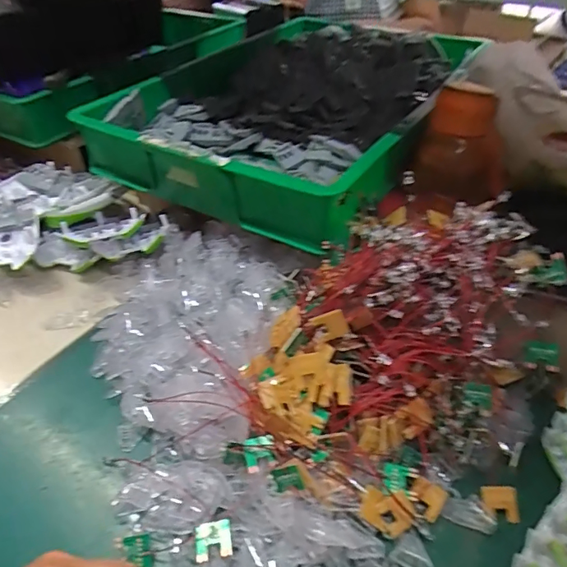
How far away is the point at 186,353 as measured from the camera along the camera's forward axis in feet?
1.459

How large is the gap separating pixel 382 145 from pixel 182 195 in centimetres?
23.4

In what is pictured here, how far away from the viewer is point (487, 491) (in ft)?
1.183

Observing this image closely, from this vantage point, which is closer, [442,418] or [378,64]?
[442,418]

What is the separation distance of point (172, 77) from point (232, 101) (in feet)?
0.291

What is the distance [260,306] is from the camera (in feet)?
1.545

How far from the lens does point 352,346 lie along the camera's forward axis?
382mm

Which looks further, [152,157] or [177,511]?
[152,157]

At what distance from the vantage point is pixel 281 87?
644mm

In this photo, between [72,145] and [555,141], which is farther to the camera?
[72,145]

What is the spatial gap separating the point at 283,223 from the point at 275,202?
0.027 metres

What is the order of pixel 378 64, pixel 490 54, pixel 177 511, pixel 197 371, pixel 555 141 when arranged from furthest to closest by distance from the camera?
pixel 378 64
pixel 490 54
pixel 555 141
pixel 197 371
pixel 177 511

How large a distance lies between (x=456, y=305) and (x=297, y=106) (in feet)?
1.228

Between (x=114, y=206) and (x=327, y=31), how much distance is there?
444mm

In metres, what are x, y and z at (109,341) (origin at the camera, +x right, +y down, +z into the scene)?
(-0.183, 0.061, 0.483)

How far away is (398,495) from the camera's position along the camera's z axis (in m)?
0.355

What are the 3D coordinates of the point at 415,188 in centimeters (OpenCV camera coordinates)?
(15.1, -10.8, 52.2)

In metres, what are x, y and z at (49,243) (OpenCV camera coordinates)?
(-0.313, -0.053, 0.613)

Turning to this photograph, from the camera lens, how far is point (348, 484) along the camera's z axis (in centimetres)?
35.7

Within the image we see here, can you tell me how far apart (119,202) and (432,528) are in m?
0.599

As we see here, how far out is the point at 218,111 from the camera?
65.8cm

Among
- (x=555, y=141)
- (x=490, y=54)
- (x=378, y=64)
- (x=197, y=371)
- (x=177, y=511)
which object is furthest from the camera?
(x=378, y=64)

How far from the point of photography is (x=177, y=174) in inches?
20.11
